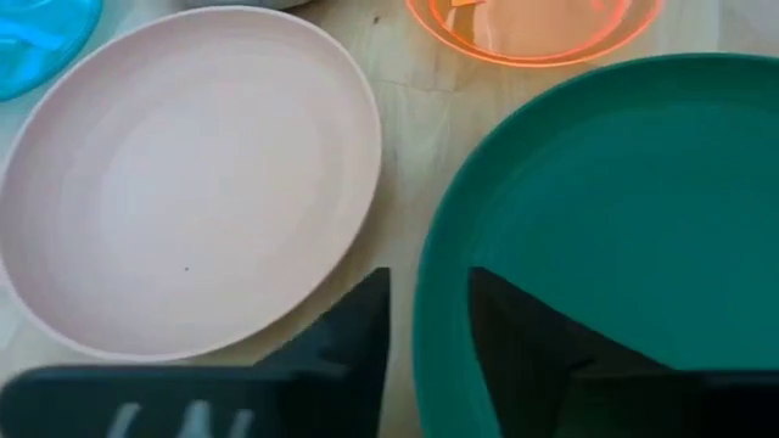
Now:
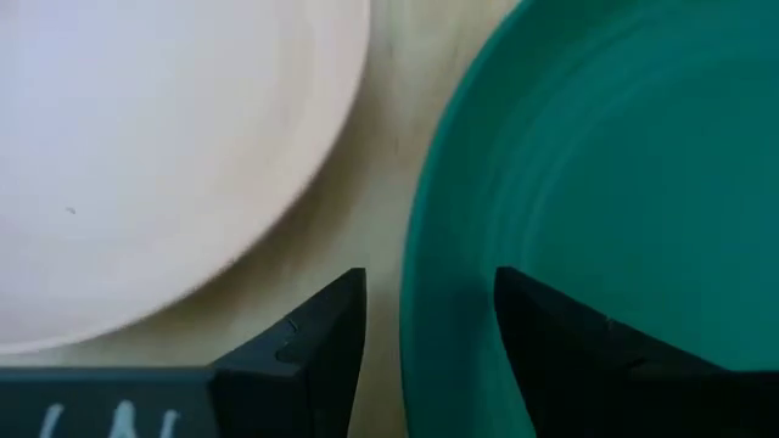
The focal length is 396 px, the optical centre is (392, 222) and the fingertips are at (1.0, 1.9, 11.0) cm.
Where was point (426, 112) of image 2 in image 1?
[421, 195]
